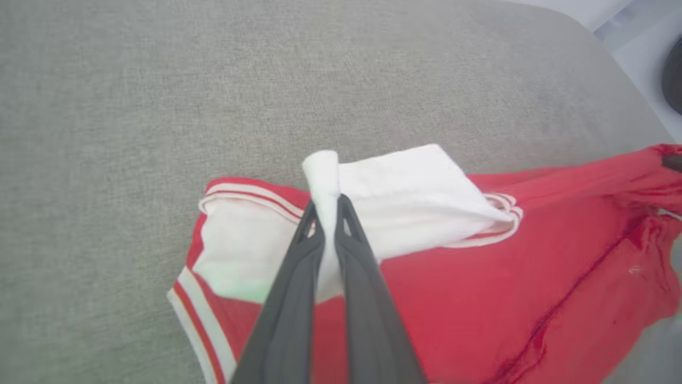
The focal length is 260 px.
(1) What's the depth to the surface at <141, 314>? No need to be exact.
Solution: About 13 cm from the camera.
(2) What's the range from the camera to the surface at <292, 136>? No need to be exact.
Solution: 19 cm.
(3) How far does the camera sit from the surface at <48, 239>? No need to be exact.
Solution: Maybe 13 cm.
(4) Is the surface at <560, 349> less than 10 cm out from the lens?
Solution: No.
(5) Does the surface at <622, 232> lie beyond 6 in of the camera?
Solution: Yes.
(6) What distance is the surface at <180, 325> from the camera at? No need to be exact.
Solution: Around 13 cm.
